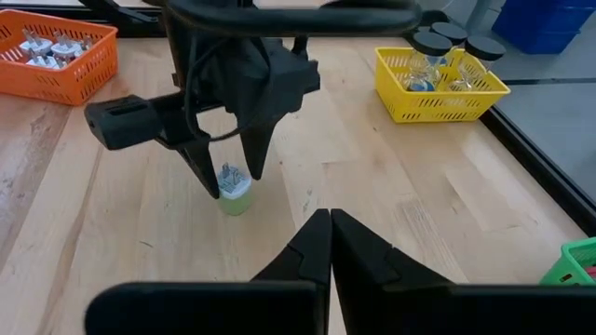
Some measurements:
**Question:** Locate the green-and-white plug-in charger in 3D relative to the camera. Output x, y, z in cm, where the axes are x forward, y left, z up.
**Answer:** [27.4, 5.9, -1.3]

